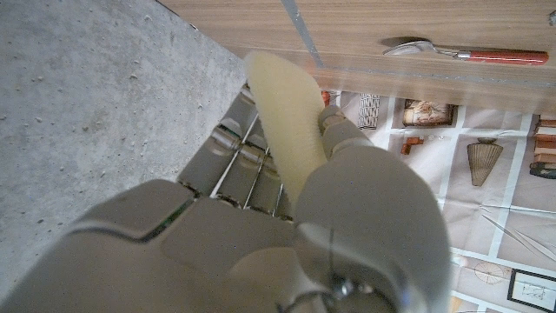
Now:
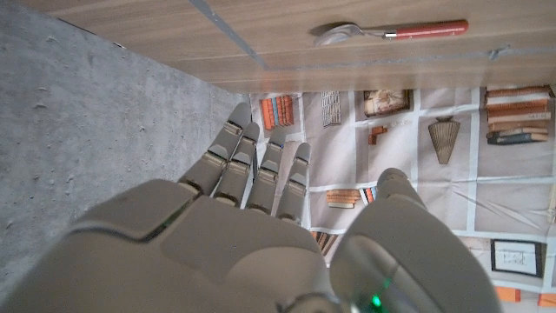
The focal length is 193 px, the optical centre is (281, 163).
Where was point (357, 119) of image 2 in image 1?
[394, 126]
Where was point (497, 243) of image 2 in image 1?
[518, 274]
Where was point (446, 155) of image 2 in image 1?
[481, 177]
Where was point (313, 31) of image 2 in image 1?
[384, 41]
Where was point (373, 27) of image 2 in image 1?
[445, 46]
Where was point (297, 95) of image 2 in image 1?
[336, 92]
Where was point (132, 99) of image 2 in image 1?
[196, 78]
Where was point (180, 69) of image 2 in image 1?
[236, 53]
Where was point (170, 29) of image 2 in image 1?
[249, 21]
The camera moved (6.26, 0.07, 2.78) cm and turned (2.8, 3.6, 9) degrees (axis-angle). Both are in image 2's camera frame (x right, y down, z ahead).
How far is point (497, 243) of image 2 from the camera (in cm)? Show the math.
Same point in image 1: (518, 274)
Lens distortion: small, but non-square pixels can throw off triangulation
Estimated depth ≈ 57.3 cm
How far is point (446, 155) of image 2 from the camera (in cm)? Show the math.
Same point in image 1: (481, 177)
Lens distortion: small
Corrected for the turn = (481, 177) rotated by (-2.8, -3.6, -9) degrees = (458, 157)
Parallax in x = 458 - 446 = 12 px
Pixels from centre = 458 - 281 = 177 px
Depth = (focal length · move right - pixels from centre · move ahead) / parallax = (193 · 6.26 - 177 · 2.78) / 12 = (1208.18 - 492.06) / 12 = 716.12 / 12 = 59.7 cm
